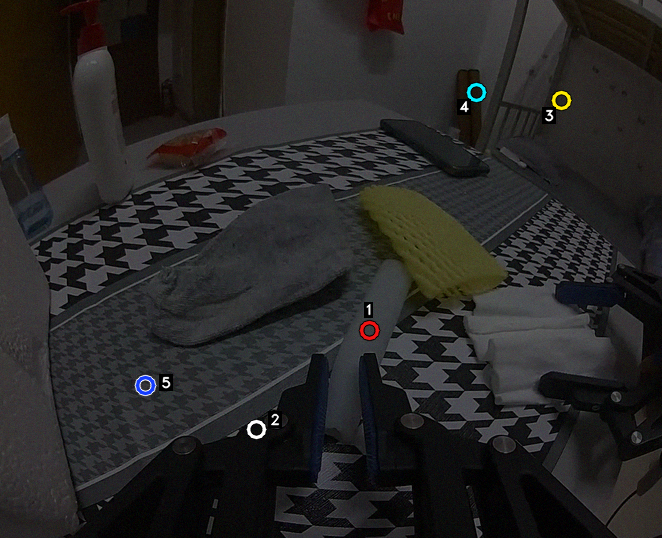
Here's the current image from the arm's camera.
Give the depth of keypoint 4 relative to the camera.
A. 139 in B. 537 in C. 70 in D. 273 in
C

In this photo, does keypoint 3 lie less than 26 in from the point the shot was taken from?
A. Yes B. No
B

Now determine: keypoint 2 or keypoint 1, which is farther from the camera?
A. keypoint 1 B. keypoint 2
A

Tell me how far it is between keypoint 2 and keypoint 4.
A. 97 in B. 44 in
A

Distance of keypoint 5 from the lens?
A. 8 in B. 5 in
B

